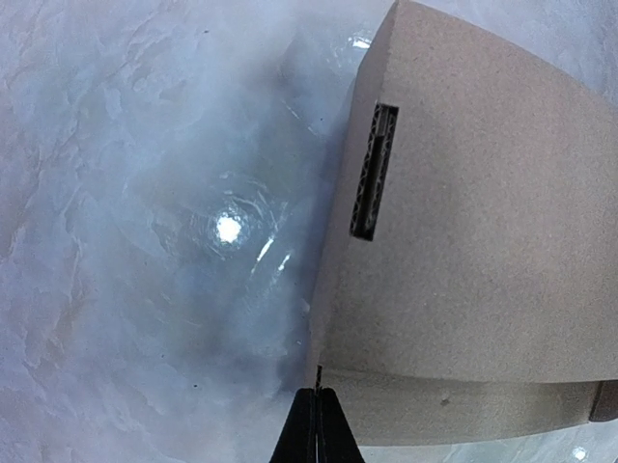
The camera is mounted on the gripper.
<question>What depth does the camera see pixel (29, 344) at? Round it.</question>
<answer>around 5 in</answer>
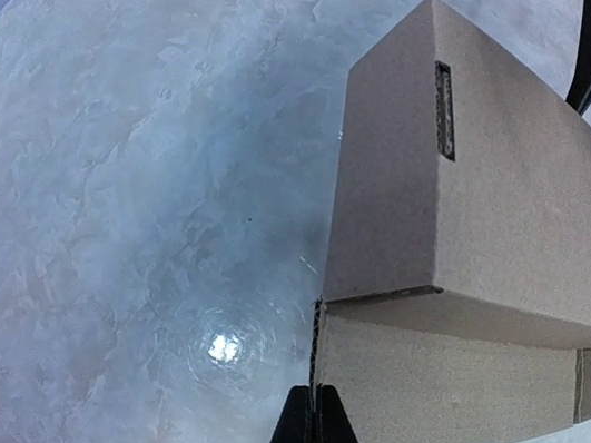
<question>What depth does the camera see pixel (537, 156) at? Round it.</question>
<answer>around 4 in</answer>
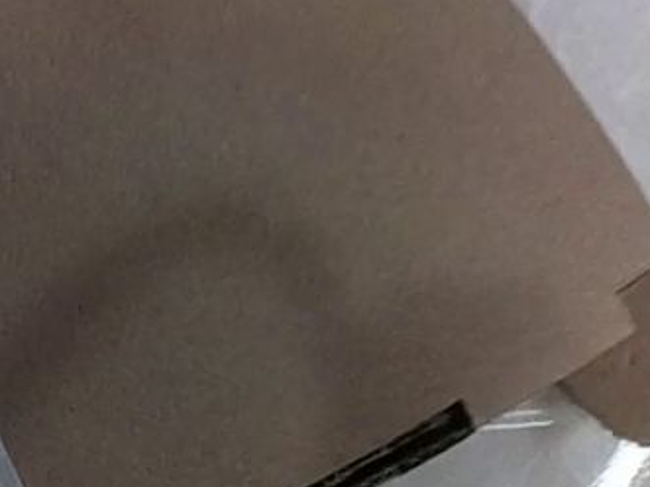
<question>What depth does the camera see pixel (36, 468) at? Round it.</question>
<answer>around 4 in</answer>
